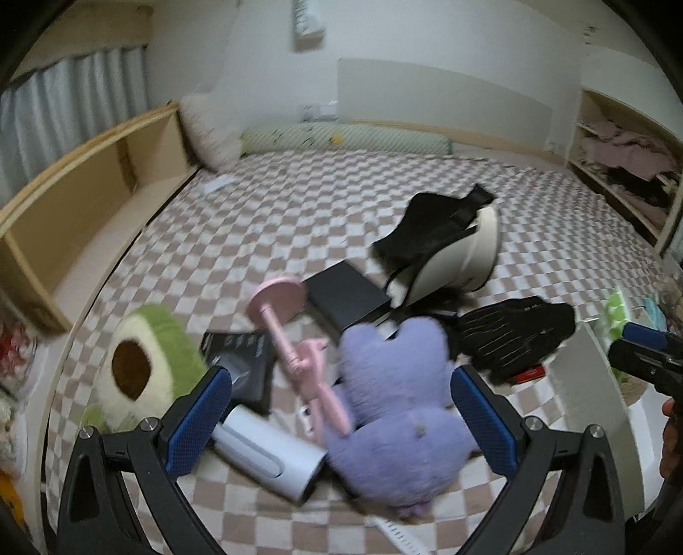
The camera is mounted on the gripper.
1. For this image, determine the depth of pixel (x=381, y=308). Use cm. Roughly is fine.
Pixel (x=381, y=308) sits about 37 centimeters away.
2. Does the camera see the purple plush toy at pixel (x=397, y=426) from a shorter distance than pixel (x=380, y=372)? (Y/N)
Y
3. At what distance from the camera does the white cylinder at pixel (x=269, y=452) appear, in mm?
212 millimeters, roughly.
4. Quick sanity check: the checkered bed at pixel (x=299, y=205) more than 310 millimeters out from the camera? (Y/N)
Y
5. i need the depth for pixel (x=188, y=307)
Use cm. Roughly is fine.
40 centimeters from the camera.
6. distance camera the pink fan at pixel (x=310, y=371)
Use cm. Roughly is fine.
Its depth is about 28 centimeters.
